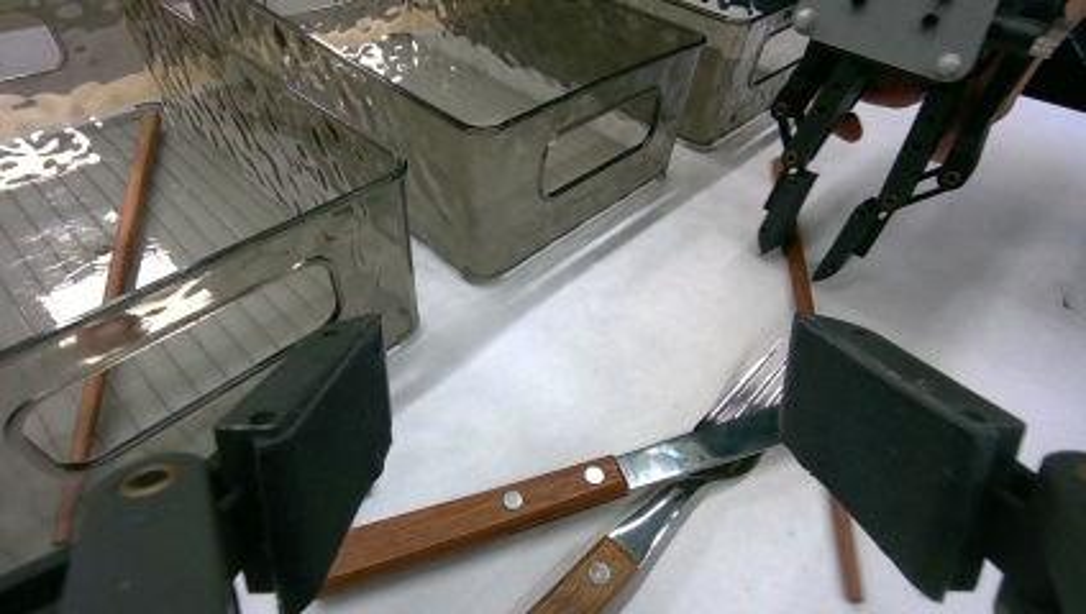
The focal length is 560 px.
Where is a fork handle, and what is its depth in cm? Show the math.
Position in the image: (400, 543)
Edges: (463, 499), (477, 543)
Size in pixels = sqrt((477 - 463)^2 + (543 - 499)^2) = 46 px
Actual size: about 1.3 cm
Distance = focal length * actual size / size in pixels = 560 * 1.3 / 46 = 15.8 cm
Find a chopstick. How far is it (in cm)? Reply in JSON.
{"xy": [126, 241], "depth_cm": 24.4}
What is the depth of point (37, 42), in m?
0.29
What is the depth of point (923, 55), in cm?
20.2
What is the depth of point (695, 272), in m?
0.27
